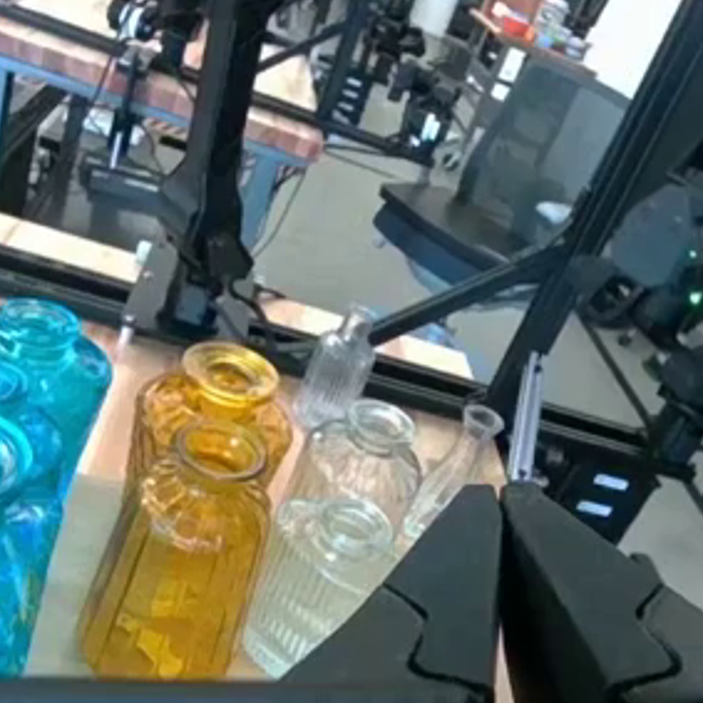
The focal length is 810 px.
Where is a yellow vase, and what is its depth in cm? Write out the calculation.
Location: (172, 585)
Opposite edges: (115, 533), (253, 576)
Span in pixels = √((253 - 115)² + (576 - 533)²) = 145 px
True span ≈ 5.5 cm
Depth = focal length · true span / span in pixels = 810 · 5.5 / 145 = 30.7 cm
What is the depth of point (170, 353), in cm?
81.8
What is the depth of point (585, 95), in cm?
277.4
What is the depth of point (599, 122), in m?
2.73
